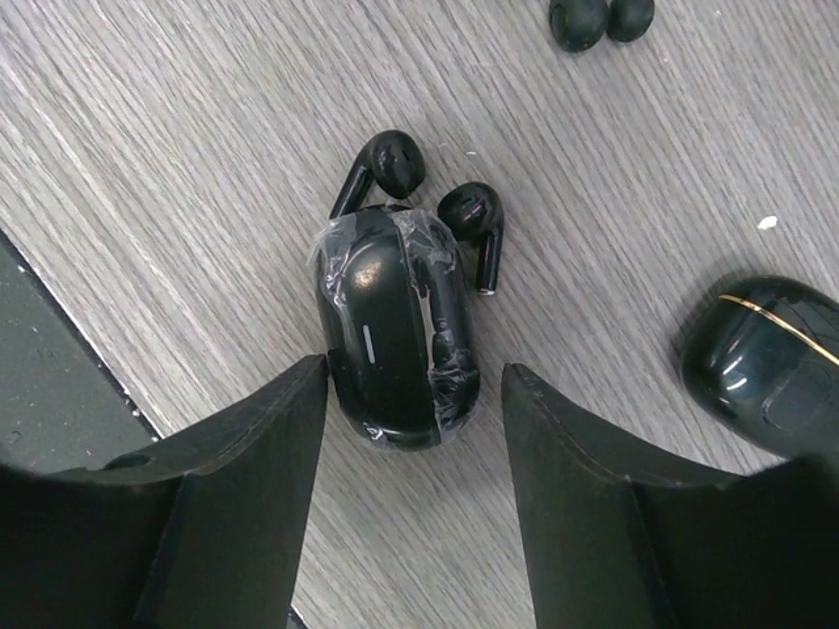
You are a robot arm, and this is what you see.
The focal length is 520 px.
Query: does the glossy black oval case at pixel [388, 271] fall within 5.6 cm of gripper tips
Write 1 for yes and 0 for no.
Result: 1
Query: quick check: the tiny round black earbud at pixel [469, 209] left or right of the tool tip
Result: Right
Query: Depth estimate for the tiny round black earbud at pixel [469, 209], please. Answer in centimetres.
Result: 14 cm
